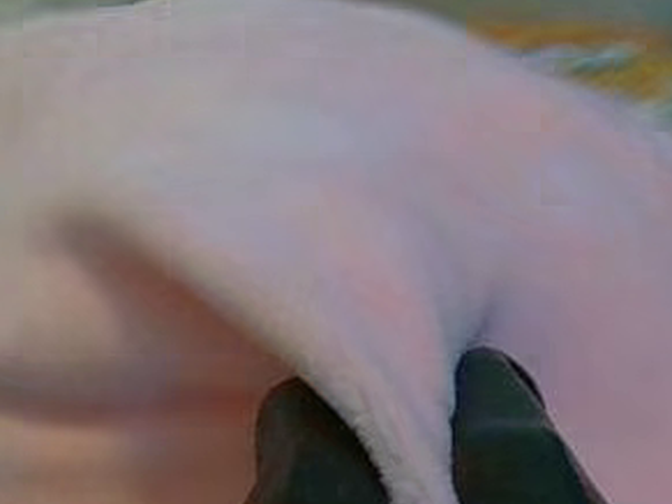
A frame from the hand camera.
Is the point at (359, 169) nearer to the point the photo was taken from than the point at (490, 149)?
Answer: Yes.
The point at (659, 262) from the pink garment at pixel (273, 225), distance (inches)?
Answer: 3.0 inches.
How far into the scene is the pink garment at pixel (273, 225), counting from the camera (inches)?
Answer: 3.6 inches.
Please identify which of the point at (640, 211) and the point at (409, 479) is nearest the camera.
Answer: The point at (409, 479).
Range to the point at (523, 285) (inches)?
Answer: 4.7 inches.
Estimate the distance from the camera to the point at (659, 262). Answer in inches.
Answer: 5.6 inches.
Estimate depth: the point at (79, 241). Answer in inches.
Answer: 4.3 inches.
